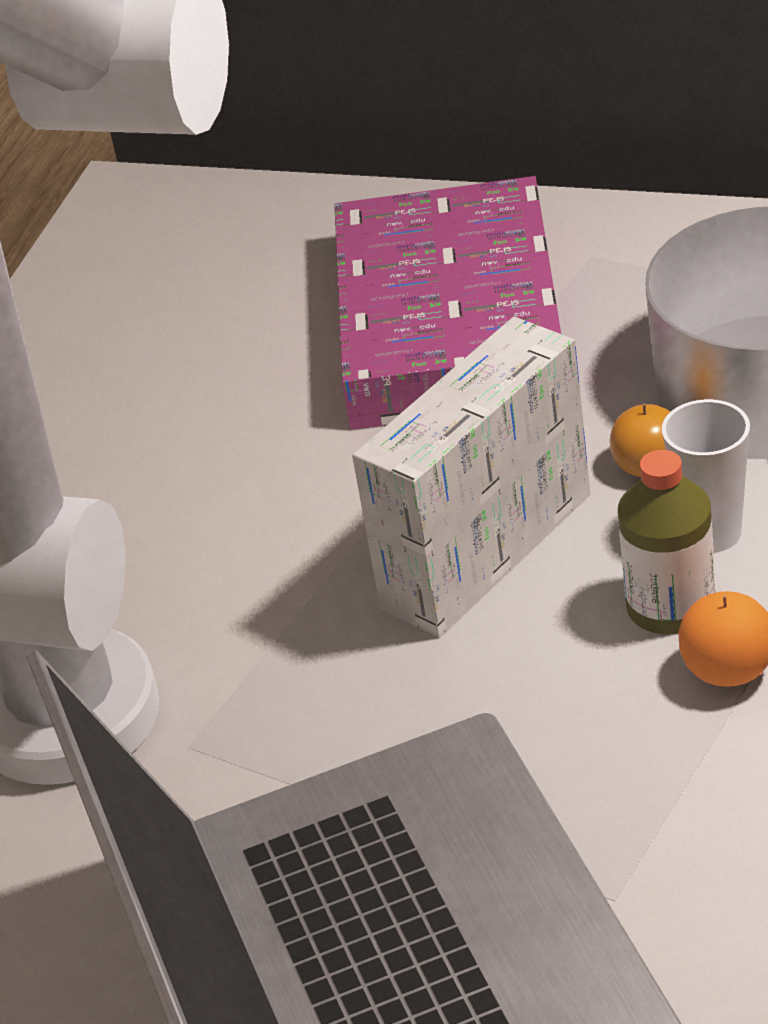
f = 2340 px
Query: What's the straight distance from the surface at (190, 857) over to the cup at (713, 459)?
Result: 0.50 m.
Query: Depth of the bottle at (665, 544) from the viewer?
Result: 1.72 m.
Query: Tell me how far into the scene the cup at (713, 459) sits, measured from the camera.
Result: 1.77 m.
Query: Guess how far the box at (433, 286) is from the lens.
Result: 2.07 m.
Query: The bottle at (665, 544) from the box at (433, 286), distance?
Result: 0.45 m.
